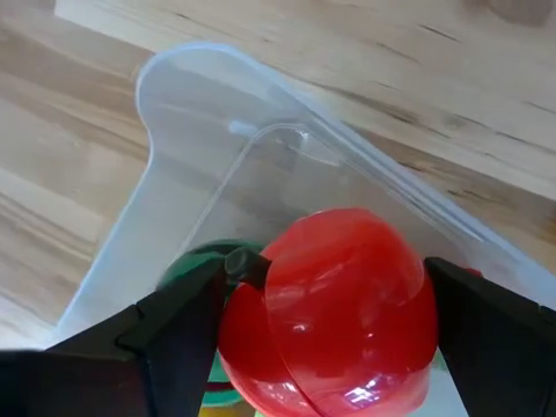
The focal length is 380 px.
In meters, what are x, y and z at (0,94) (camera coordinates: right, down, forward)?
(-0.154, -0.063, 0.216)

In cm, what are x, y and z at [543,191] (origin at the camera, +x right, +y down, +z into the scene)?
(10.8, -0.7, 14.6)

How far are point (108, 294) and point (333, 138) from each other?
0.150m

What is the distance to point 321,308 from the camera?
0.084 metres

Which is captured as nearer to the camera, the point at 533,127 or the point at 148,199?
the point at 533,127

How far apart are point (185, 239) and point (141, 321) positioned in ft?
0.421

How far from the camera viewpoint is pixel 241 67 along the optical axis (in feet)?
0.575

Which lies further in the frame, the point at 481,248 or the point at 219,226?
the point at 219,226

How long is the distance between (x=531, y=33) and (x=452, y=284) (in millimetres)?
116

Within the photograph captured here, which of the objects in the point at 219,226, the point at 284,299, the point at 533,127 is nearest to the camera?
the point at 284,299

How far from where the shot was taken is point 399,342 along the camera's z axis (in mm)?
82

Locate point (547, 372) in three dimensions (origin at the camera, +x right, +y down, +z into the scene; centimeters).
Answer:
(4.5, 2.7, 5.9)

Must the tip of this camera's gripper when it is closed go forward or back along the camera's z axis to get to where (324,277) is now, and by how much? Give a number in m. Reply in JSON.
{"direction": "back", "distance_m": 0.022}

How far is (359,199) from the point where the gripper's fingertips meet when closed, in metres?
0.066

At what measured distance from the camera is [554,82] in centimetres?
14.0

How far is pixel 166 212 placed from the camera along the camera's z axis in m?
0.196

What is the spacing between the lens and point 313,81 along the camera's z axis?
0.167 m

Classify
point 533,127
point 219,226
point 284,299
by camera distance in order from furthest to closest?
point 219,226
point 533,127
point 284,299

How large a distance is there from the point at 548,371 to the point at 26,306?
0.860 ft

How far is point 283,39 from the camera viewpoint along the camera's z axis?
0.168 metres

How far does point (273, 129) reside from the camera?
0.175m

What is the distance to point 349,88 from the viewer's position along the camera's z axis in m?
0.163

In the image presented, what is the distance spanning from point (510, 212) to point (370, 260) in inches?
3.85

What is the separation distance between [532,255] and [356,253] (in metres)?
0.107

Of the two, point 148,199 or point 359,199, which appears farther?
point 148,199

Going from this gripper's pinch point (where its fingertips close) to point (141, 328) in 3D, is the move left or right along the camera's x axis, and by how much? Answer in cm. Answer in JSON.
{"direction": "left", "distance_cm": 4.0}

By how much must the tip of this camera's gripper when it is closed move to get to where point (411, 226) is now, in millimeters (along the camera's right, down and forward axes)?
(43, -12, 53)
